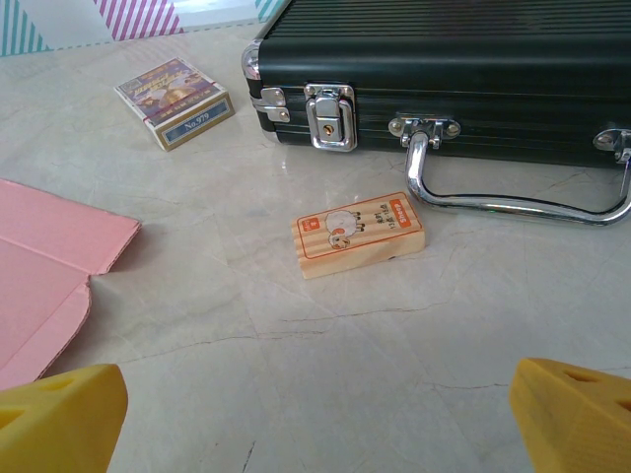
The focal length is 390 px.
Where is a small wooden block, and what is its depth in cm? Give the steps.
Location: (360, 234)
Endpoints: (296, 250), (419, 219)
Apparent size = sqrt((419 - 296)^2 + (250 - 219)^2) = 127 px
Actual size: about 5.9 cm
Distance = focal length * actual size / apparent size = 390 * 5.9 / 127 = 18.1 cm
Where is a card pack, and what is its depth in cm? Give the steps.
Location: (175, 101)
Endpoints: (141, 120), (212, 79)
Apparent size = sqrt((212 - 141)^2 + (120 - 79)^2) = 82 px
Actual size: about 5.9 cm
Distance = focal length * actual size / apparent size = 390 * 5.9 / 82 = 28.1 cm
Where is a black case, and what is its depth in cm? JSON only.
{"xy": [444, 69], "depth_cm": 18.0}
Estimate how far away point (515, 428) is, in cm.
13.6
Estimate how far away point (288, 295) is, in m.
0.185
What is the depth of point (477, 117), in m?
0.194
